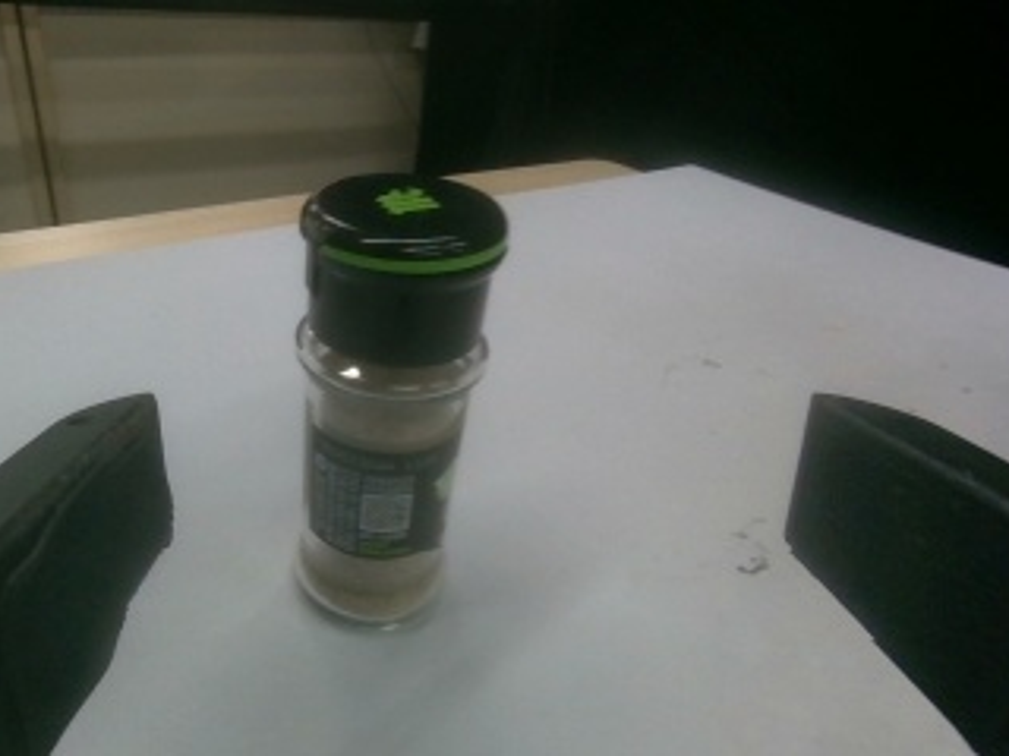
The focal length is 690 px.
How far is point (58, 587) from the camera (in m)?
0.066
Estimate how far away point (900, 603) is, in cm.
7.7
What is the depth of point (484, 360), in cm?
15.0
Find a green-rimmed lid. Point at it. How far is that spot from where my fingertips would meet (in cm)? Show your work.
Where the fingertips would meet: pixel (465, 423), depth ≈ 11.4 cm
Green-rimmed lid: pixel (405, 231), depth ≈ 12.9 cm
Ahead = object depth - fingertip depth = 12.9 - 11.4 = 1.5 cm
Right of the fingertips ≈ -1.0 cm
Down from the fingertips ≈ -3.5 cm
Distance = √(ahead² + right² + down²) = √(1.5² + (-1.0)² + (-3.5)²) = 3.9 cm
